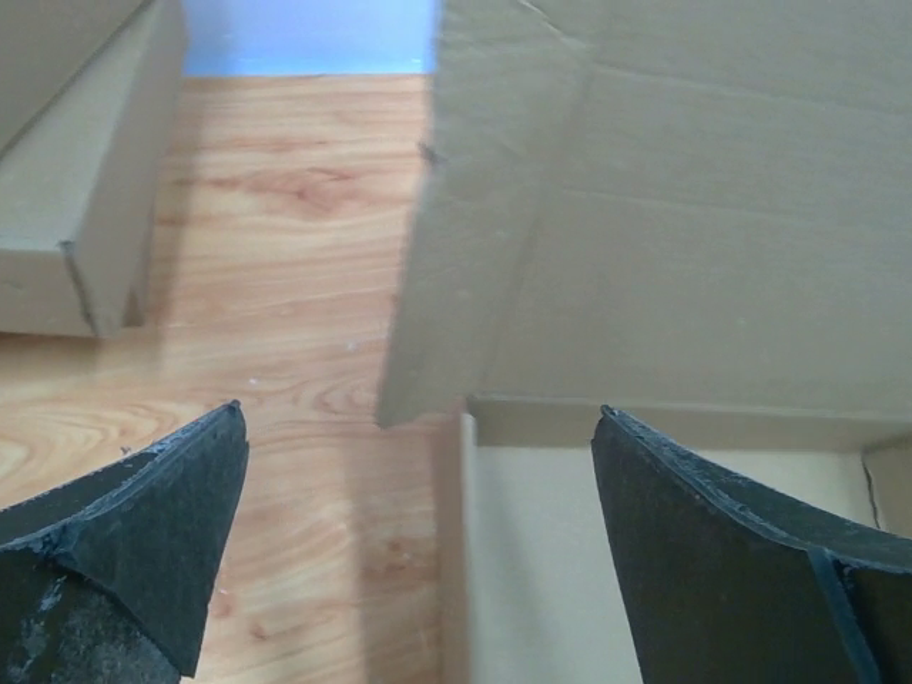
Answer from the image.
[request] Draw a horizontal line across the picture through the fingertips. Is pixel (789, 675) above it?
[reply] No.
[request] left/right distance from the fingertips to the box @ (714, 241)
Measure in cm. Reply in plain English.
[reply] Roughly 10.3 cm to the right for the box @ (714, 241).
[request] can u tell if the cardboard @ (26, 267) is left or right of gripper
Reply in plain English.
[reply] Left, I think.
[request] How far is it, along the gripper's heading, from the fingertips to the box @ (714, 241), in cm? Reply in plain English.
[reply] About 8.5 cm along the axis.
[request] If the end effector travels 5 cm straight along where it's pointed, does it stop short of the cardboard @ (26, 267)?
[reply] yes
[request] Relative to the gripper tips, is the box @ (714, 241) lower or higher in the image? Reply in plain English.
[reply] In the image, the box @ (714, 241) appears higher than the gripper tips.
